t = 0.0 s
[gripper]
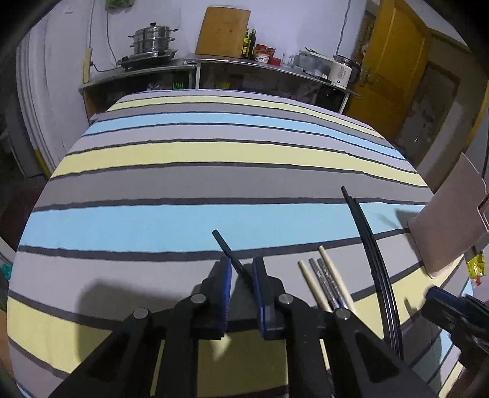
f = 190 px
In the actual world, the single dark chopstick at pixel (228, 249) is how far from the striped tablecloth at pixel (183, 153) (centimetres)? Looks like 12.8 cm.
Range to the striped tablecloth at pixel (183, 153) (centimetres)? It's about 20.0 cm away.
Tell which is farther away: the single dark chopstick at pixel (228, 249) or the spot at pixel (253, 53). The spot at pixel (253, 53), it's more distant.
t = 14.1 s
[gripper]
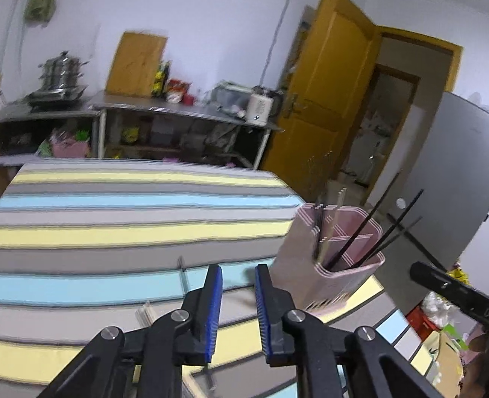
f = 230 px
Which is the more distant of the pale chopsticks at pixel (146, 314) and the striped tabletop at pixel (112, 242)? the striped tabletop
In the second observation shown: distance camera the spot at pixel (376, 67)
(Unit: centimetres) The spot at pixel (376, 67) sits about 262.5 cm away.
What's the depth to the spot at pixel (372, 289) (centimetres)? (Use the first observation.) Depth: 12.7 cm.
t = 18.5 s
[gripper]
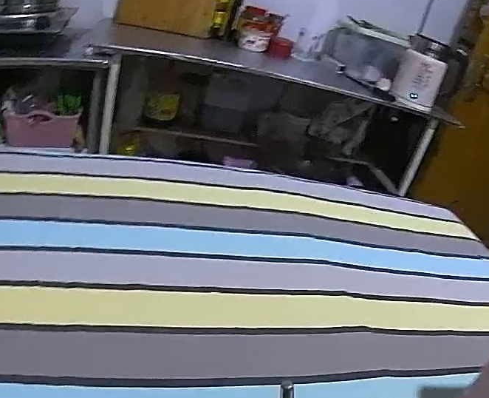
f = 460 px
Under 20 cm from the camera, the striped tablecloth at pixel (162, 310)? no
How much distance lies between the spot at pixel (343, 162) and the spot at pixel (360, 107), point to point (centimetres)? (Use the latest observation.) Somewhere around 22.2 cm.
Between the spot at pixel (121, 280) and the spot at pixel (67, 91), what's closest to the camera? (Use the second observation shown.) The closer one is the spot at pixel (121, 280).
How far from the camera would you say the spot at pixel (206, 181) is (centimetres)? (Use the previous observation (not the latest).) I'd say 58.3 cm.
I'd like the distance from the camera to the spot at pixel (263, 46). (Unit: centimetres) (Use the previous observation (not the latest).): About 152.5 cm.
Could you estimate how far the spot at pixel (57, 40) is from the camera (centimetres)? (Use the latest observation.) Maybe 120.1 cm.
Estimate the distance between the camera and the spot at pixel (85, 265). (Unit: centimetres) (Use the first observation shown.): It's 10.3 cm away.
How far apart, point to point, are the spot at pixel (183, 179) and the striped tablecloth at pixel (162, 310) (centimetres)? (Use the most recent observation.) Approximately 25.0 cm.
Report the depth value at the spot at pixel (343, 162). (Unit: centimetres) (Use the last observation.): Roughly 167.2 cm.
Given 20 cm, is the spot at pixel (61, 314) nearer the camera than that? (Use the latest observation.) no
